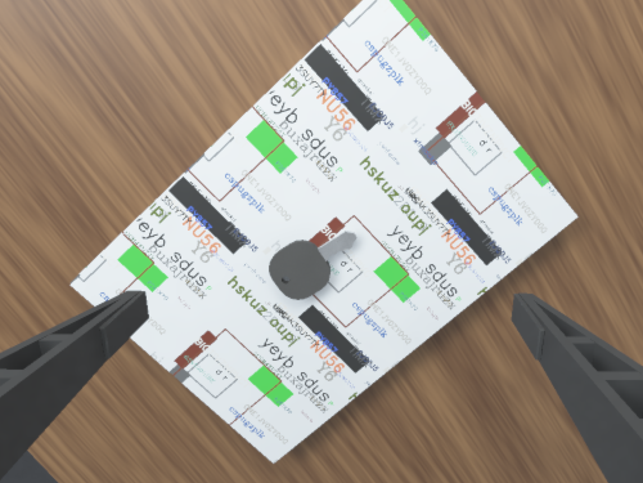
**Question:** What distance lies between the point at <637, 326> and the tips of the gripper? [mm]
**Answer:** Approximately 205 mm

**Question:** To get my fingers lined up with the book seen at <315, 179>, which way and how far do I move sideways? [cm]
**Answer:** 1.6 cm to the left

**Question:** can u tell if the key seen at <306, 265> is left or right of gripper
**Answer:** Left

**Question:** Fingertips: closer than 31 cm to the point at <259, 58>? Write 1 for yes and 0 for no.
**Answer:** 1

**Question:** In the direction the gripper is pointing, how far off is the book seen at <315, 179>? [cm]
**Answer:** Approximately 9.6 cm

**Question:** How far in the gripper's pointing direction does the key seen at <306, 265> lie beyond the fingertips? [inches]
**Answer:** Approximately 3.6 in

